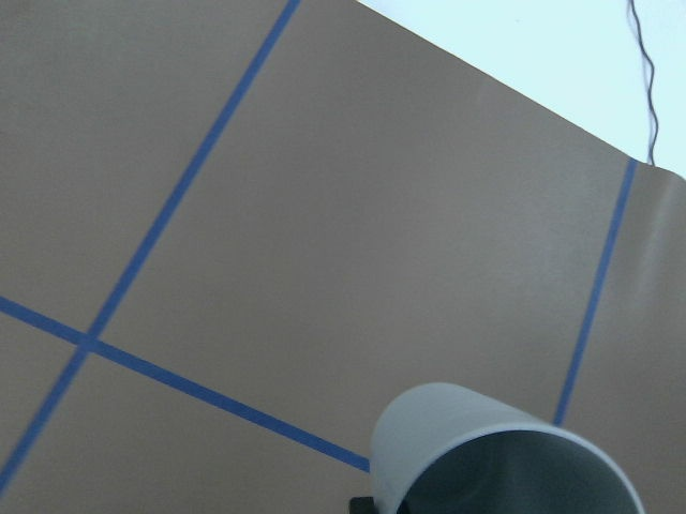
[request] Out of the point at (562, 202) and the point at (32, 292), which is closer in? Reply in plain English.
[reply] Comparing how far the point at (562, 202) and the point at (32, 292) are from the camera, the nearer is the point at (32, 292).
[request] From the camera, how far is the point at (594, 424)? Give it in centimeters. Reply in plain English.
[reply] The camera is separated from the point at (594, 424) by 47.0 centimeters.
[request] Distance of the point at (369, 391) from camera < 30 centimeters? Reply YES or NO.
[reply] NO
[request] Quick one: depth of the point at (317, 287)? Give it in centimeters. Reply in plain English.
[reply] The camera is separated from the point at (317, 287) by 43.4 centimeters.
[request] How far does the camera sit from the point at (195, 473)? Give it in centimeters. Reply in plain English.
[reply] The camera is separated from the point at (195, 473) by 38.1 centimeters.
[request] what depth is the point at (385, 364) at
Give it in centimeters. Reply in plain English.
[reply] The depth of the point at (385, 364) is 43.4 centimeters.
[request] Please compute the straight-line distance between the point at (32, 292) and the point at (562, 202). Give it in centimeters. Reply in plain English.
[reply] In the real scene, the point at (32, 292) and the point at (562, 202) are separated by 48.8 centimeters, point to point.
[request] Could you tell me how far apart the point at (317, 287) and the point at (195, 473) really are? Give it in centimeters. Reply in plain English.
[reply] The actual distance between the point at (317, 287) and the point at (195, 473) is close to 17.5 centimeters.
